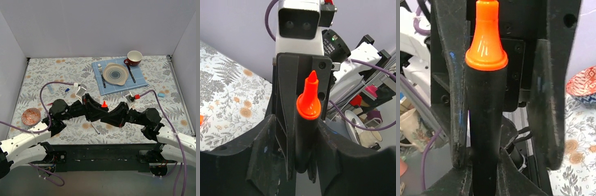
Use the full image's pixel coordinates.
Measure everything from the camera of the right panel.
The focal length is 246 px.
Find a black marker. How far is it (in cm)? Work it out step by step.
Location: (483, 126)
Edge pixels: (467, 90), (505, 90)
Size in the image = 505 - 467 = 38 px
True size ≈ 1.5 cm
Distance from the camera = focal length · true size / size in the image = 246 · 1.5 / 38 = 9.7 cm
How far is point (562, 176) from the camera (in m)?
0.465
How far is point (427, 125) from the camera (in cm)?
85.2
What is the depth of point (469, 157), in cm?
12.2
